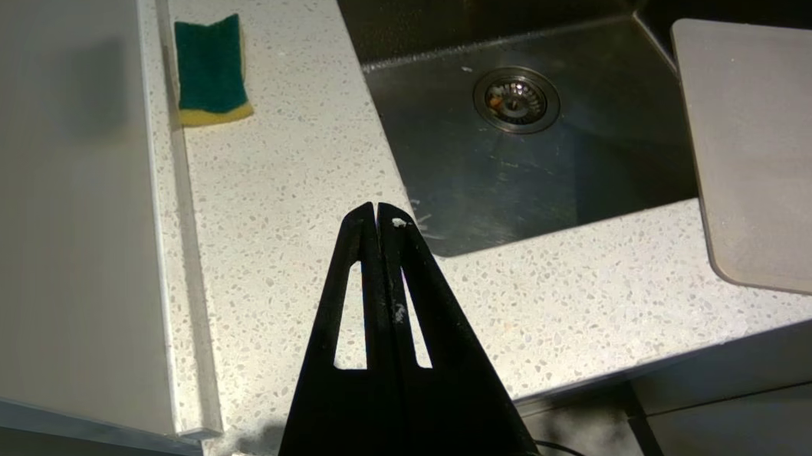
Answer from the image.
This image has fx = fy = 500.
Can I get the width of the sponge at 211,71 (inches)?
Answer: 2.0 in.
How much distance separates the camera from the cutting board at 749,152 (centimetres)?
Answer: 39.7 cm.
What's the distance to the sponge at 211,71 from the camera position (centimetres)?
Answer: 39.9 cm.
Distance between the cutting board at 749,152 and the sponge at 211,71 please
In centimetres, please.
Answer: 43.9 cm.
